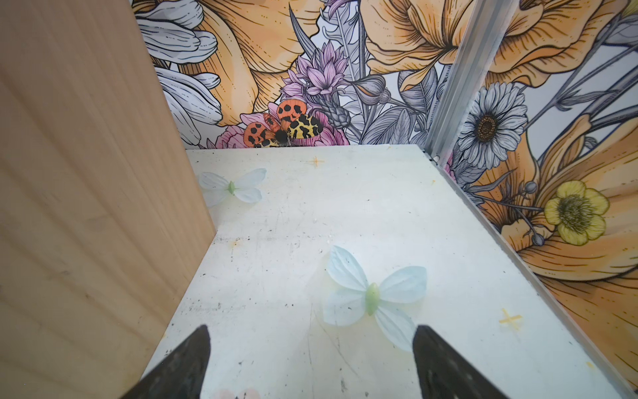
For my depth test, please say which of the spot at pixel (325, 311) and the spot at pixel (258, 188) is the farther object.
The spot at pixel (258, 188)
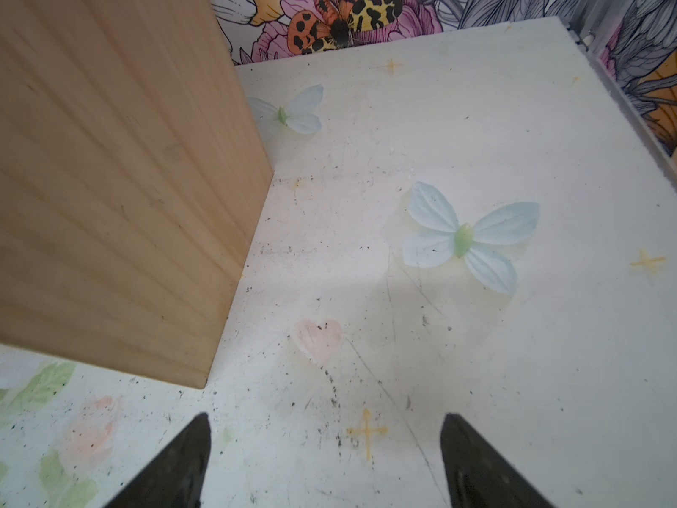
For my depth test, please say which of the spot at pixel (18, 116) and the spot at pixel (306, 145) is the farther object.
The spot at pixel (306, 145)
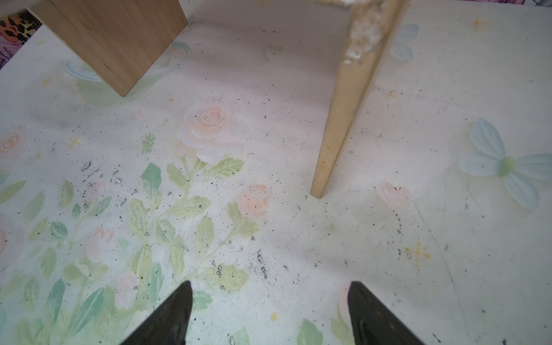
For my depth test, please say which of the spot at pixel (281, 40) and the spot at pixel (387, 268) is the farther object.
The spot at pixel (281, 40)
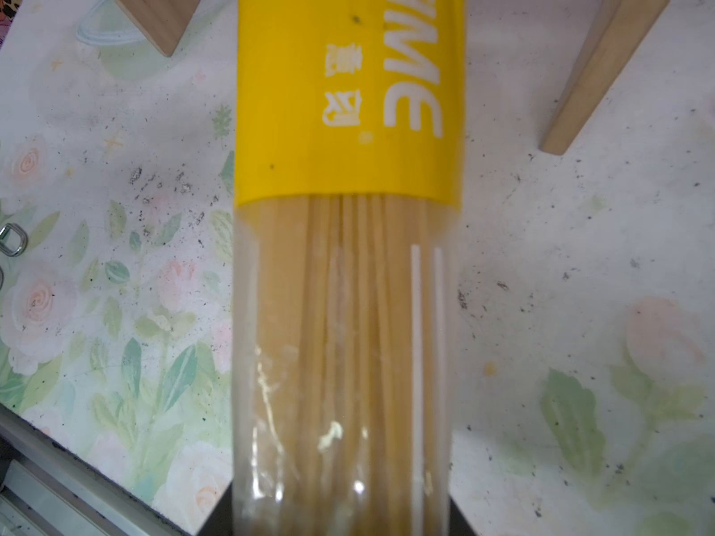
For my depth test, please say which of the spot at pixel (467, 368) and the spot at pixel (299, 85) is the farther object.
The spot at pixel (467, 368)
